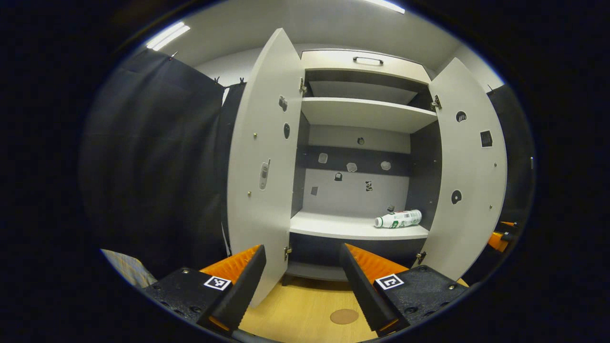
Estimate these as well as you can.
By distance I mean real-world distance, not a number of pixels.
Report the point-to-point distance between pixel (200, 83) and pixel (415, 136).
1.293 metres
Pixel (200, 83) — depth?
0.657 metres
Give the 3D distance separating pixel (300, 161) and pixel (327, 148).
0.178 metres
